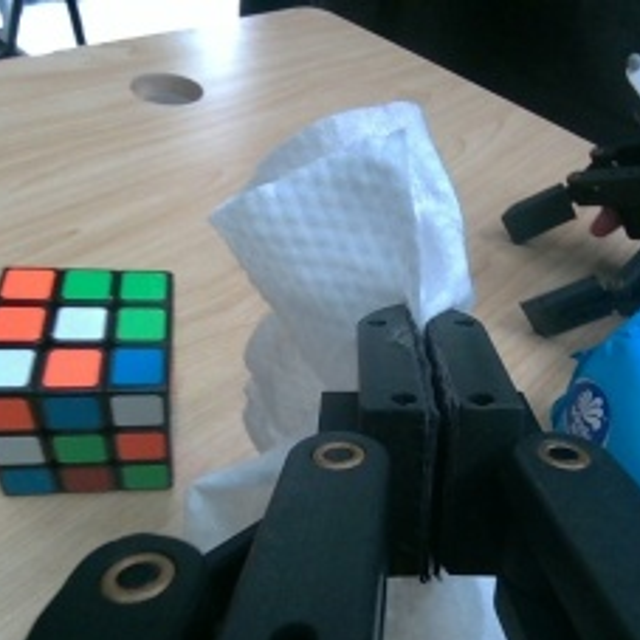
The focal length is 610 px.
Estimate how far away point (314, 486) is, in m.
0.07
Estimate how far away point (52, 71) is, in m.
0.42
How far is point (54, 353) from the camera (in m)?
0.18
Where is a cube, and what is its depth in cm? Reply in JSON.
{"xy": [69, 376], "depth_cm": 17.9}
